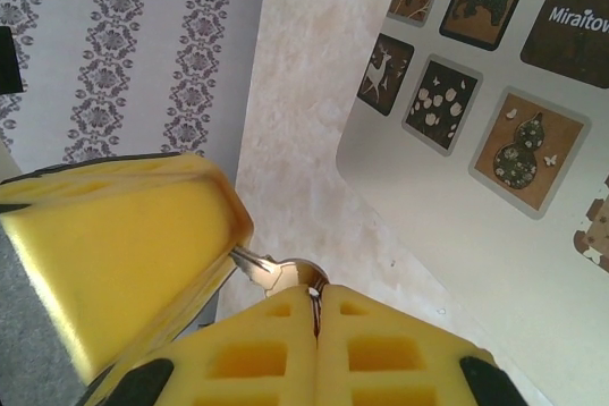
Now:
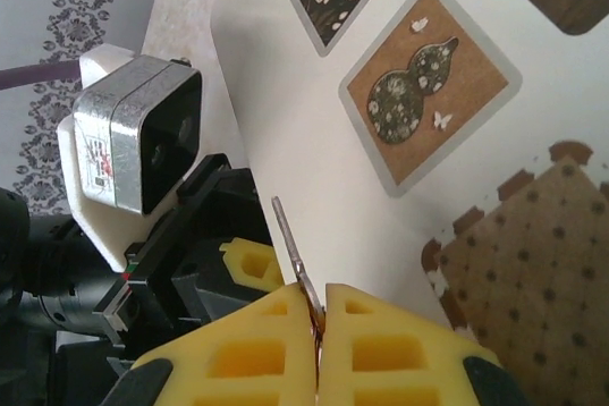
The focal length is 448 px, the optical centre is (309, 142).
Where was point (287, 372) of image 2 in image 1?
on the gripper
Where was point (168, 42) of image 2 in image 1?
[263, 162]
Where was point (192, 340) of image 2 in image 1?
on the gripper
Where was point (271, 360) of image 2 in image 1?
on the gripper
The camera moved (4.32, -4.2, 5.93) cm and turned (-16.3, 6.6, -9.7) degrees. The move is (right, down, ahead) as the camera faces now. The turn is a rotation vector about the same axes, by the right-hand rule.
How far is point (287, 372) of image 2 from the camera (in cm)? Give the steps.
In image 1: it moves with the camera, so can't triangulate
Estimated depth ≈ 6.1 cm
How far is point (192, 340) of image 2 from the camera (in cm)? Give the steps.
In image 1: it moves with the camera, so can't triangulate
Estimated depth ≈ 6.9 cm
